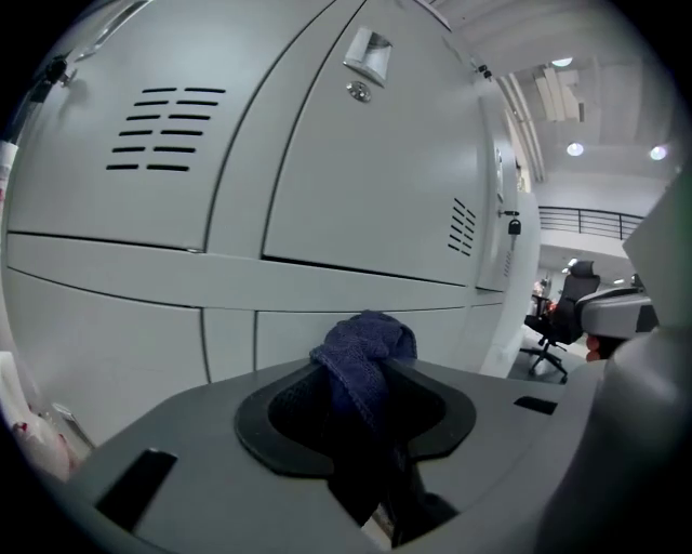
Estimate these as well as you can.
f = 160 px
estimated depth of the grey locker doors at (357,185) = 10.5 cm
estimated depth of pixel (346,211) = 10.5 cm
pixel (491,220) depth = 21.5 cm
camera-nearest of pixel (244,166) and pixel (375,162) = Pixel (244,166)
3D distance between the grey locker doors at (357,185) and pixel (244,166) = 7.1 cm
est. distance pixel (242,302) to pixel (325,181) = 8.9 cm
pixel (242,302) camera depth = 8.4 cm
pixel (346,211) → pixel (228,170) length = 7.5 cm
